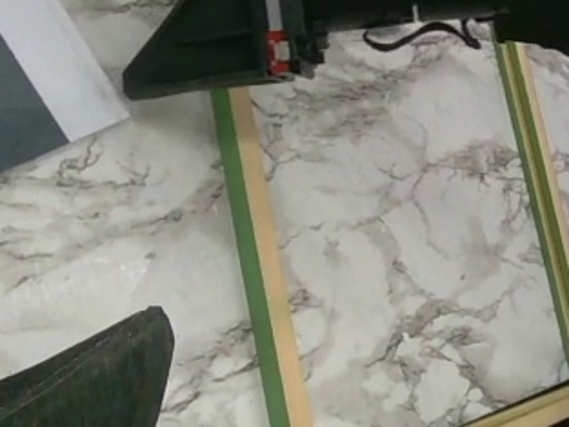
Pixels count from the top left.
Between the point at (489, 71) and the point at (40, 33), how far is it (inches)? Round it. The point at (489, 71) lies at a distance from the point at (40, 33) of about 16 inches.
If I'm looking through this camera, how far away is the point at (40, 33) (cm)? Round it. The point at (40, 33) sits 40 centimeters from the camera.
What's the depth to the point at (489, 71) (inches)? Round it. The point at (489, 71) lies at roughly 25 inches from the camera.
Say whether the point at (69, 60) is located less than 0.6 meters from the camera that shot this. Yes.
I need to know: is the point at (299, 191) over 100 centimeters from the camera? No.
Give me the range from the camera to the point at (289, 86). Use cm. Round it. The estimated depth of the point at (289, 86) from the camera is 49 centimeters.
